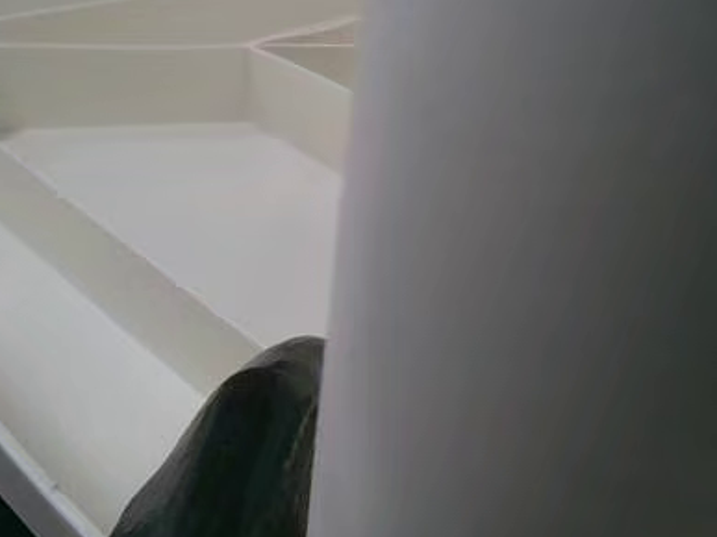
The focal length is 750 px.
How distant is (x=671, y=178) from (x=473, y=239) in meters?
0.01

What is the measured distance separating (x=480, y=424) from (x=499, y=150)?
0.066ft

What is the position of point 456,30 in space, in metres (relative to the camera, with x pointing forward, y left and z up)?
(0.049, -0.006, 0.016)

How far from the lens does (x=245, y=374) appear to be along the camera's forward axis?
0.08 m

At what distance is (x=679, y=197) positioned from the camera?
0.04 meters

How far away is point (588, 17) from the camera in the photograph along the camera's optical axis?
4.3 centimetres

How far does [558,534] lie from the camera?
55 mm

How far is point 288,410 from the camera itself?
0.232 feet

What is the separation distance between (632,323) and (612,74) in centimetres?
1.6

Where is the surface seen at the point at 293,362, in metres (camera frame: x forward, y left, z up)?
(0.078, 0.007, -0.010)

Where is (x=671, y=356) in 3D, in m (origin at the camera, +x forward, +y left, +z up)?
(0.047, -0.020, -0.006)

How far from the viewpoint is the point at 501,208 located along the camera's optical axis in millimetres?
49

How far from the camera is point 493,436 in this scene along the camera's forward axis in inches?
2.13

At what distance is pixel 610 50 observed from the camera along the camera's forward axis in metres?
0.04

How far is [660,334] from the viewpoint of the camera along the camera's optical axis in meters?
0.05

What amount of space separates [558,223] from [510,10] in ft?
0.04

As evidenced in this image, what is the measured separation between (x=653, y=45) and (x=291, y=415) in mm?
45
